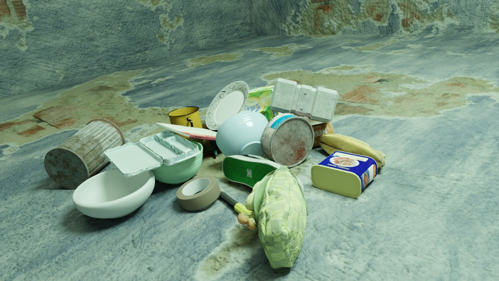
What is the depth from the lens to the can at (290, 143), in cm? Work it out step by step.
Opposite edges: (288, 113), (288, 167)
Physical size across the line of sight ≈ 13.6 cm
Size in the image = 167 - 113 = 54 px
Focal length ≈ 360 px
Depth = focal length · physical size / size in the image = 360 · 13.6 / 54 = 90.7 cm
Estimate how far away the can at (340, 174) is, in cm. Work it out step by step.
Opposite edges: (310, 174), (376, 174)
Physical size across the line of sight ≈ 14.5 cm
Size in the image = 376 - 310 = 66 px
Depth = focal length · physical size / size in the image = 360 · 14.5 / 66 = 79.1 cm
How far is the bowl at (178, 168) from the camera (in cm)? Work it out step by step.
Opposite edges: (155, 179), (202, 145)
Physical size across the line of sight ≈ 14.7 cm
Size in the image = √((202 - 155)² + (179 - 145)²) = 58 px
Depth = focal length · physical size / size in the image = 360 · 14.7 / 58 = 91.2 cm
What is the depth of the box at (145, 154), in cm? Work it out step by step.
Opposite edges: (114, 164), (190, 141)
Physical size across the line of sight ≈ 19.4 cm
Size in the image = √((190 - 114)² + (164 - 141)²) = 79 px
Depth = focal length · physical size / size in the image = 360 · 19.4 / 79 = 88.4 cm
